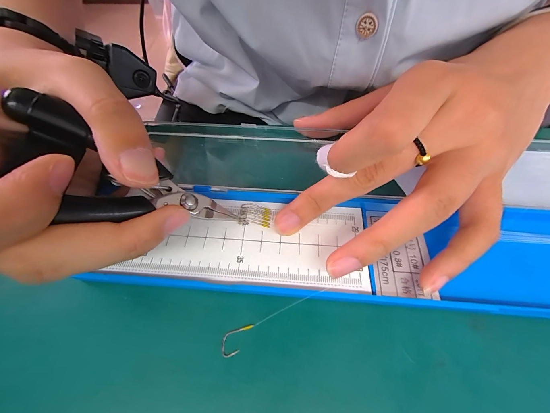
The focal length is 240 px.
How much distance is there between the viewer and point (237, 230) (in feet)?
0.443

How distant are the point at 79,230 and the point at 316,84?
6.28 inches

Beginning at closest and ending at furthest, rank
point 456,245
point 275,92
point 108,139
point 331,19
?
point 108,139 → point 456,245 → point 331,19 → point 275,92

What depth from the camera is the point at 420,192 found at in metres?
0.102

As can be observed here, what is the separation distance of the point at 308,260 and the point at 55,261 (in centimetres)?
10.0

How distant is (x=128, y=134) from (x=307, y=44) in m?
0.120

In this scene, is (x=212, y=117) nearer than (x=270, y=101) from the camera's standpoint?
No

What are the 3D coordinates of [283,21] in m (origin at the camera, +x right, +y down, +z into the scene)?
(0.005, -0.110, 0.146)

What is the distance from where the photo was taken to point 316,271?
0.402 feet

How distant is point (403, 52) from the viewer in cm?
14.7

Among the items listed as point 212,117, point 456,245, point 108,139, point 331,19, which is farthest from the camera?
point 212,117

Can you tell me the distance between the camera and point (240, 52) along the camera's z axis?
0.187m

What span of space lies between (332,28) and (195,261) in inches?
6.03

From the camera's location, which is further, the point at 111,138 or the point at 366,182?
the point at 366,182

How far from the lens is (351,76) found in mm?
158

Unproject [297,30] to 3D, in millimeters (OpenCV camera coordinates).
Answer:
(14, -106, 147)

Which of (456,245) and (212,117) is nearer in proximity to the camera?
(456,245)

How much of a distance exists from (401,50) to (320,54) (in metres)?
0.047

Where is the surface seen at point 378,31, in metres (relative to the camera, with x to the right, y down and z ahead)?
(0.057, -0.096, 0.135)

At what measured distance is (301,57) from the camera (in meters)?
0.157

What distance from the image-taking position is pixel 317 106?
0.784ft

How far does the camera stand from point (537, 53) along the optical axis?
0.142 meters

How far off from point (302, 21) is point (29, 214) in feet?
0.523
